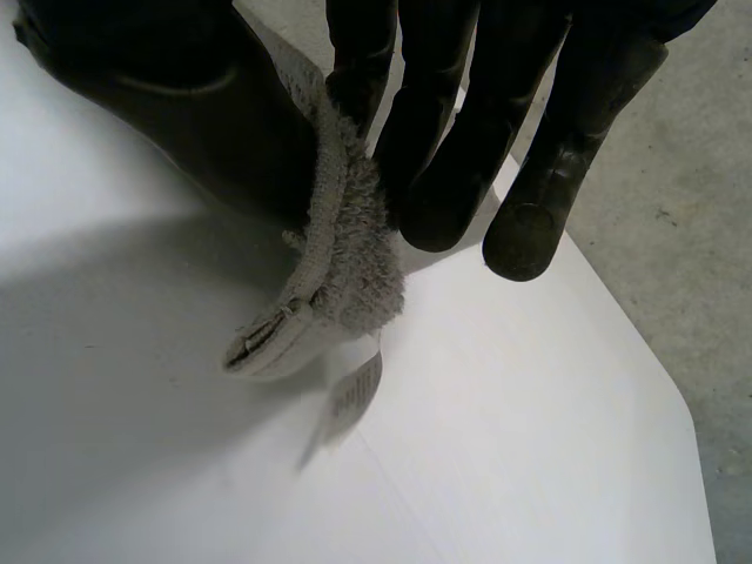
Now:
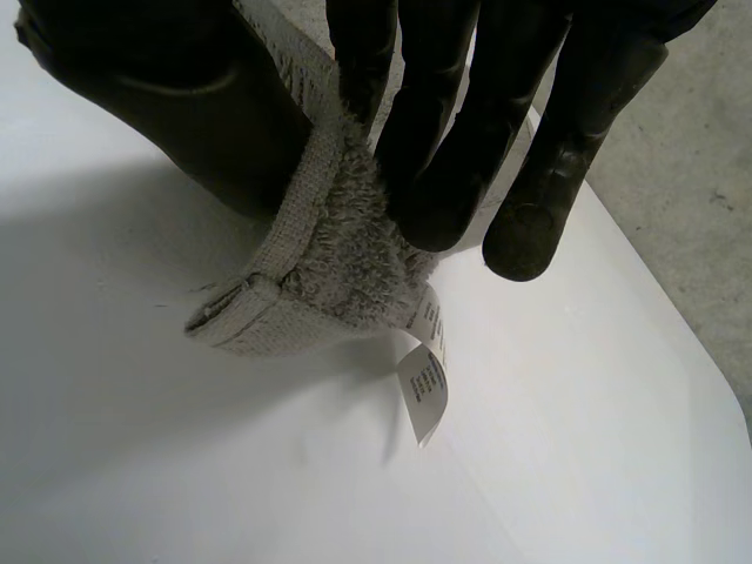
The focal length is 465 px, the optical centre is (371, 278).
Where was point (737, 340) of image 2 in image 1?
[685, 348]
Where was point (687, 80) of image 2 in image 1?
[631, 104]
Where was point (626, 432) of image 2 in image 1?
[566, 443]
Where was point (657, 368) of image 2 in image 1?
[604, 379]
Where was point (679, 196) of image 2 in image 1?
[628, 213]
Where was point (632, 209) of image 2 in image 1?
[586, 225]
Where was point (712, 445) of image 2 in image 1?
[657, 451]
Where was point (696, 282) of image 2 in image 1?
[646, 294]
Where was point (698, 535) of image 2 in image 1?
[634, 538]
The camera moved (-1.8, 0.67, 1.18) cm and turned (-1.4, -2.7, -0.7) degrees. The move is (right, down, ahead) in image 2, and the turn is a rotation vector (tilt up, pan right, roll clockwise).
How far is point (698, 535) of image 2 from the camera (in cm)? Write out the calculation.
Match in image 1: (634, 538)
Lens distortion: small
Corrected for the turn = (634, 538) rotated by (1.4, 2.7, 0.7) degrees = (657, 534)
Disparity in x = 657 - 698 = -41 px
Pixels from centre = 657 - 371 = 286 px
Depth = (focal length * move right - pixels from centre * move ahead) / disparity = (465 * (-1.8) - 286 * 1.18) / (-41) = (-837 - 337.48) / (-41) = -1174.48 / (-41) = 28.6 cm
